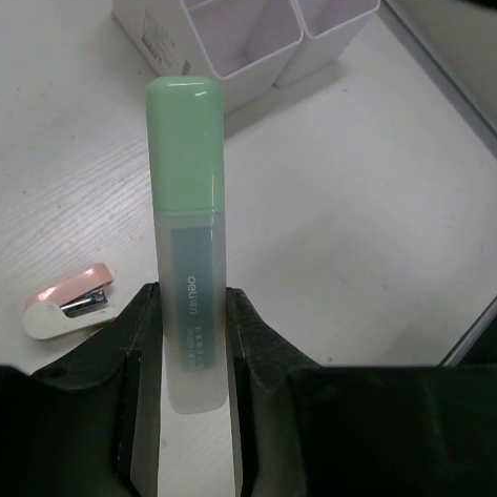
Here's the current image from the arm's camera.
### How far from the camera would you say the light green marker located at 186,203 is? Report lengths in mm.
124mm

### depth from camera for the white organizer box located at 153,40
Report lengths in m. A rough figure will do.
0.34m

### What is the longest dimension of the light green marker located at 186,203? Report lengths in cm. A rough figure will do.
11cm

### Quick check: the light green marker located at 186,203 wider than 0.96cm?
Yes

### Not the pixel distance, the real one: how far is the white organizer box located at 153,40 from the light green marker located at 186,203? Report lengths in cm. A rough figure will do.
27cm

